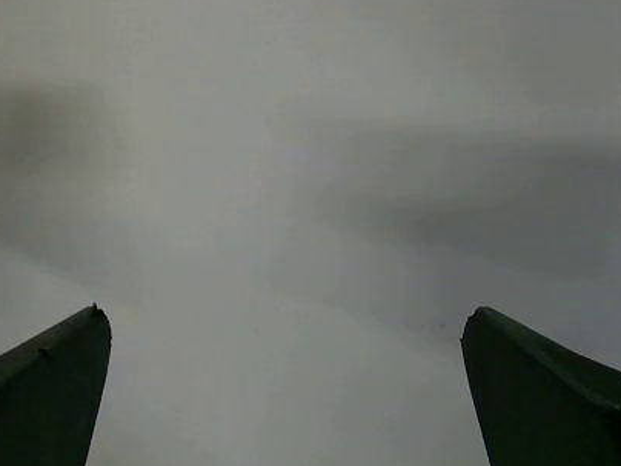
Input: Give me the range from the camera to the surface at (600, 39). Answer in mm.
Output: 211 mm
Input: How much more remote from the camera is the surface at (180, 23) than the surface at (543, 139)? Answer in mm.
Output: 104 mm
Input: Could you estimate how far the surface at (361, 176) is from the camera? Answer in mm.
Output: 282 mm
Input: depth check: the surface at (169, 302) beyond the surface at (606, 169)? (yes/no)
Output: yes
